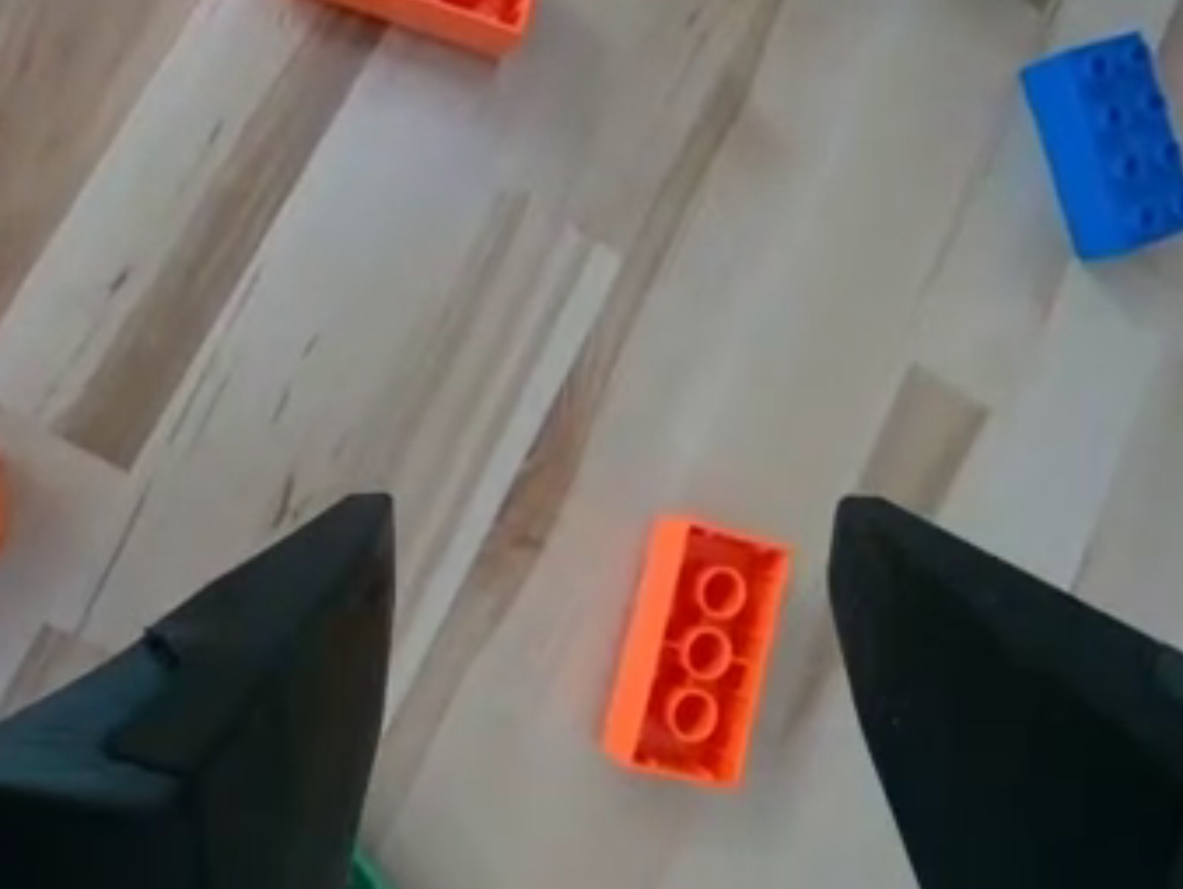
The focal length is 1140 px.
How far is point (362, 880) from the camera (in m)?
0.266
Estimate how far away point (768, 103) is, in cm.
33.3
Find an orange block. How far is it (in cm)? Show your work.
Location: (698, 645)
Edges: (667, 774), (723, 529)
Apparent size = sqrt((723 - 667)^2 + (774 - 529)^2) = 251 px
Real size: about 6.5 cm
Depth = focal length * real size / apparent size = 1140 * 6.5 / 251 = 29.5 cm
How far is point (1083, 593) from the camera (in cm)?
35.1
